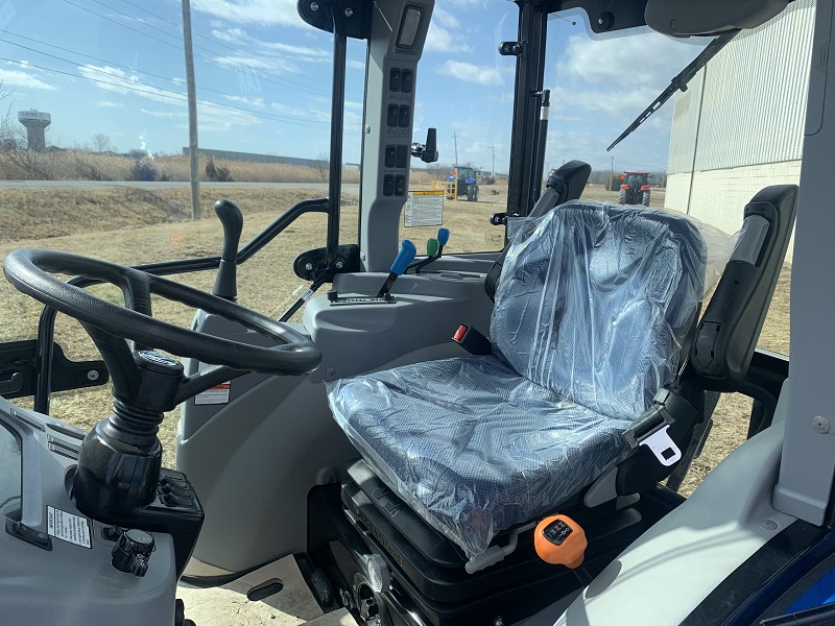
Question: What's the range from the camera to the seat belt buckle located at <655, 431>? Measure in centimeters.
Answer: About 142.0 centimeters

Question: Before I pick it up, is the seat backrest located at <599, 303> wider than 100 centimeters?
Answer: No

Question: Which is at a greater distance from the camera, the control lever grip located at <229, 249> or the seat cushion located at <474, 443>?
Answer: The control lever grip

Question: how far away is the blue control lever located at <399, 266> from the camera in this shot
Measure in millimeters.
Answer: About 1959 millimeters

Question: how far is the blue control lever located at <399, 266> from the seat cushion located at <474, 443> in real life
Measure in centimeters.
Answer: About 56.5 centimeters

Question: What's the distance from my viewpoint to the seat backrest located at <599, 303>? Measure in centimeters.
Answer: About 167.6 centimeters

